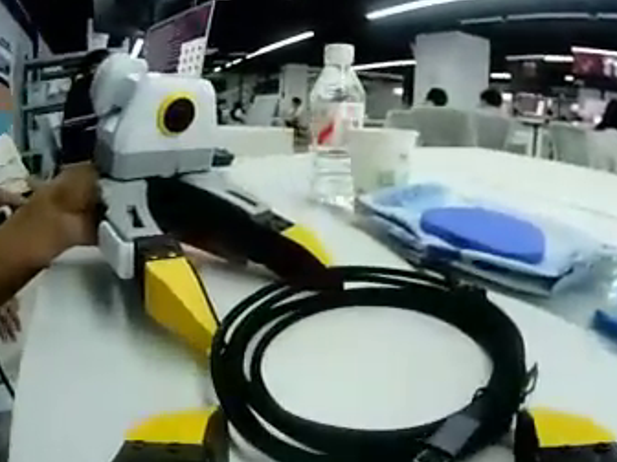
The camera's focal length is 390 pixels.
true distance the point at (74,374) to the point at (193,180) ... 14.1 cm
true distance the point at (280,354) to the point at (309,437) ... 5.9 cm
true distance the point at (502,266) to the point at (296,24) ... 578.1 cm
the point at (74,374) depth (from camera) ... 14.6 cm
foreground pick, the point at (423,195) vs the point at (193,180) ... The point at (193,180)
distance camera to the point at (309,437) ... 11.1 cm
